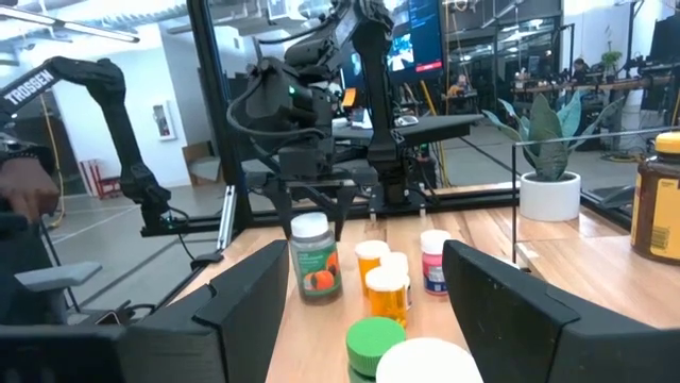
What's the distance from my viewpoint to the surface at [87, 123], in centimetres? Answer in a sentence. The surface at [87, 123] lies at roughly 431.2 cm from the camera.
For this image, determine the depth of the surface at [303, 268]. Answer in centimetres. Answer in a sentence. The surface at [303, 268] is at a depth of 46.6 cm.
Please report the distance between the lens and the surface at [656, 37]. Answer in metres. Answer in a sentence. The distance between the lens and the surface at [656, 37] is 3.389 m.
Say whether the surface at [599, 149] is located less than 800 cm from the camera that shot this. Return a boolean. true
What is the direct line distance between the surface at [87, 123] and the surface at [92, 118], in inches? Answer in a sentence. A straight line from the surface at [87, 123] to the surface at [92, 118] would be 3.7 in long.
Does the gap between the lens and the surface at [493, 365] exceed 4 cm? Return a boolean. true
